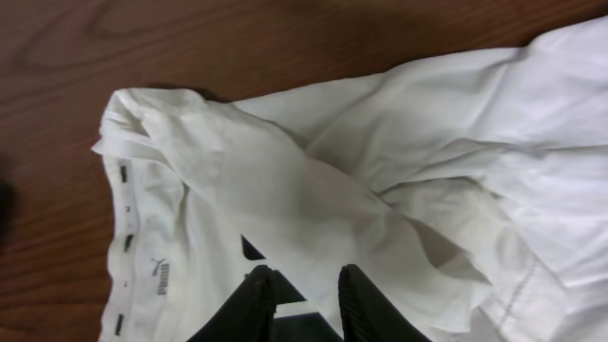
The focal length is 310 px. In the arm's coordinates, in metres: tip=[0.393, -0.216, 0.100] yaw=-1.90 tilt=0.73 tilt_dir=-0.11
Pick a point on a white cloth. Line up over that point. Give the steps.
White cloth: at (457, 203)
Going straight down, the gripper lands at: (335, 266)
Error right in the picture ≈ 0.075 m
Error up in the picture ≈ 0.038 m
Picture right, in the arm's axes = (cos(yaw), sin(yaw)) = (cos(-1.90), sin(-1.90)) = (-0.323, -0.946)
Picture up, in the arm's axes = (-sin(yaw), cos(yaw)) = (0.946, -0.323)
Move = error right * picture right + error up * picture up = 0.075 * (-0.323, -0.946) + 0.038 * (0.946, -0.323) = (0.012, -0.083) m
Goal = tip + move = (0.393, -0.216) + (0.012, -0.083) = (0.405, -0.299) m
Length of the move = sqrt(0.012^2 + (-0.083)^2) = 0.084 m
Lined up before moving (within 0.02 m)? 0.084 >= 0.02, so no
